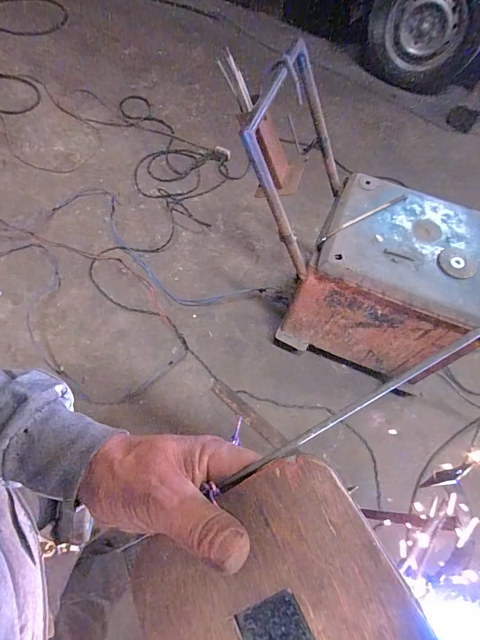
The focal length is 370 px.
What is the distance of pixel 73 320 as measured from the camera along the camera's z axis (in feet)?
4.730

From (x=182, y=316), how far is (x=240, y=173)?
0.806m

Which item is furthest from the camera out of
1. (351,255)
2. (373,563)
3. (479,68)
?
(479,68)

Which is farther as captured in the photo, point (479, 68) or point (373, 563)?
point (479, 68)

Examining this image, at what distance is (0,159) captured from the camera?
1.809 m

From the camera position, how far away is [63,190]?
1.736m

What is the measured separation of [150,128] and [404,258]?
1.648 metres

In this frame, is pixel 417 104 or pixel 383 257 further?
pixel 417 104

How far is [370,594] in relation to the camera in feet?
0.586

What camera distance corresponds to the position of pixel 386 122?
2.205m

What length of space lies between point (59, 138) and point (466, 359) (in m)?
2.209

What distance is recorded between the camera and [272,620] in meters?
0.199

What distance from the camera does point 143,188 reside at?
5.784 ft

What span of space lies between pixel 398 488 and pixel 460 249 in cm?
81.3

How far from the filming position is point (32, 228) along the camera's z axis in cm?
163.5

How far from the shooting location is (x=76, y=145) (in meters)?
1.894

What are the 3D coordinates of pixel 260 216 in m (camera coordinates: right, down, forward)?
(0.099, -0.488, 1.727)

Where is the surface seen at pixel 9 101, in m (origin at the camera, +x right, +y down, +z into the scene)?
(-1.270, -1.204, 2.013)

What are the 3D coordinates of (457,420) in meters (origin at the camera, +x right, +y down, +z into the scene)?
(0.767, 0.355, 1.285)

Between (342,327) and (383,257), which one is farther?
(342,327)

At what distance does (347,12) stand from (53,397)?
8.387ft

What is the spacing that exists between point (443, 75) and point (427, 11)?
328 millimetres

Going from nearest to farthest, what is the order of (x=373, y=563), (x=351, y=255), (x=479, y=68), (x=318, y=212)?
(x=373, y=563)
(x=351, y=255)
(x=318, y=212)
(x=479, y=68)
